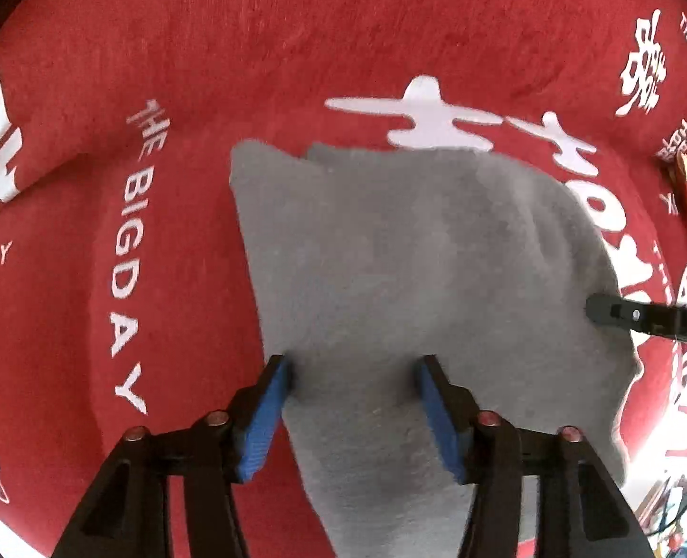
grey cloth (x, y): 398,256
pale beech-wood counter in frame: no
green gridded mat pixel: not visible
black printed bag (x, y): not in the image
